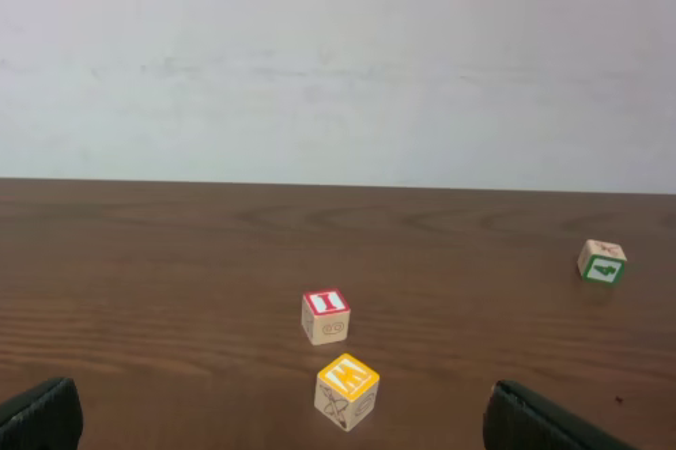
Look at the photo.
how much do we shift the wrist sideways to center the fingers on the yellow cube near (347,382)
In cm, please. 4.3 centimeters to the right
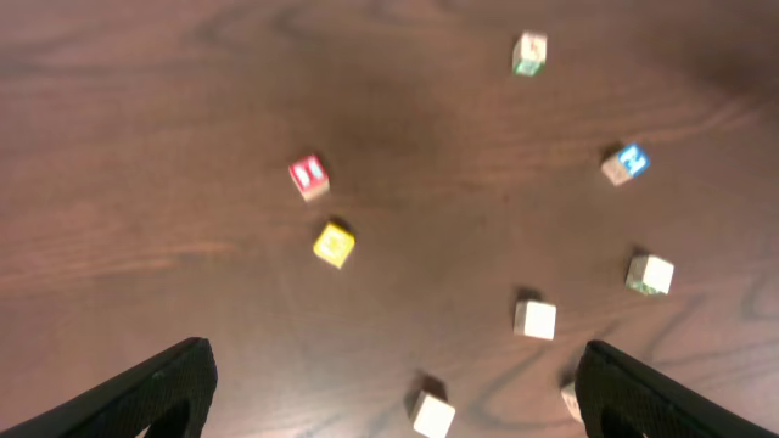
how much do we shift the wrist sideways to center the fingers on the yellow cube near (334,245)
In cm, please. 5.6 centimeters to the left
